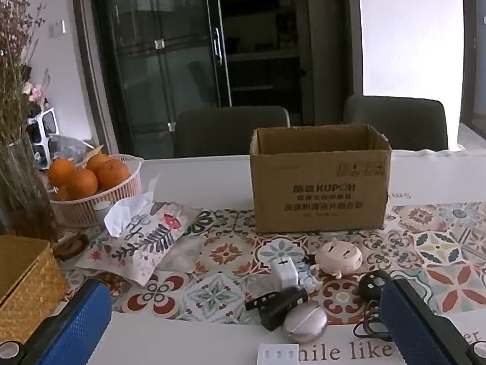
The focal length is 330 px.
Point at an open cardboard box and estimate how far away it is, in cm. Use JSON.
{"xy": [320, 186], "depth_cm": 52.6}
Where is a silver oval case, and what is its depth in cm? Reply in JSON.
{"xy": [305, 322], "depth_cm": 36.9}
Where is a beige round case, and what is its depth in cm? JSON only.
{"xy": [337, 252], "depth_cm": 46.7}
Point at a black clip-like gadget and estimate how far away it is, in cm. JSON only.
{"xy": [276, 300], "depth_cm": 40.8}
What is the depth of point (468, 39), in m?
2.953
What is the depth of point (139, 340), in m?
0.394
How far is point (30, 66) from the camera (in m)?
1.720
